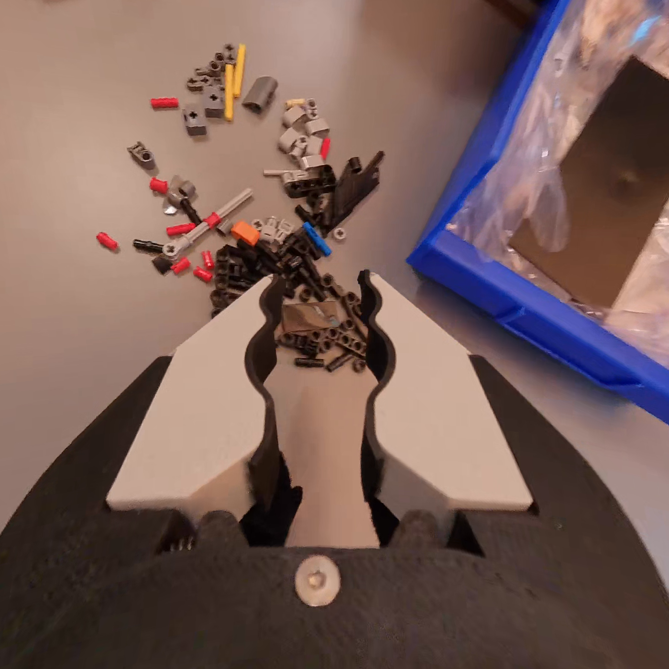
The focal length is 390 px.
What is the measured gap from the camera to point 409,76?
0.904ft

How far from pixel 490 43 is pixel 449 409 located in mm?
349

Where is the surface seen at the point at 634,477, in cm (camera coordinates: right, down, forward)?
(18.9, 9.0, 25.6)

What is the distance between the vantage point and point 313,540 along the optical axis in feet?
0.660

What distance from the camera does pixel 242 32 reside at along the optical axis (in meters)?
0.247

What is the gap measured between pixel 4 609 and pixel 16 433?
164 millimetres

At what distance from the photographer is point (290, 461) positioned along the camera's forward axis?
0.673ft

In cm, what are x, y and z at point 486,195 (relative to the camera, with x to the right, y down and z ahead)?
(7.6, -7.1, 19.5)

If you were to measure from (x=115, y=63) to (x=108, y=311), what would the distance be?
0.154m

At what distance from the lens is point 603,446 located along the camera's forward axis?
255 mm

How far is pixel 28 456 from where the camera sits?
0.576 feet

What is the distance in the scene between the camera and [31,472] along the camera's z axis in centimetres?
17.5

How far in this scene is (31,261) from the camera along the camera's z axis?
0.190 meters

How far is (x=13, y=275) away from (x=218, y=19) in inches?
8.14

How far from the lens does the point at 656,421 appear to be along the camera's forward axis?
26.9 centimetres

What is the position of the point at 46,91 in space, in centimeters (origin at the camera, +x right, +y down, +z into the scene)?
(-16.4, -13.8, 20.7)
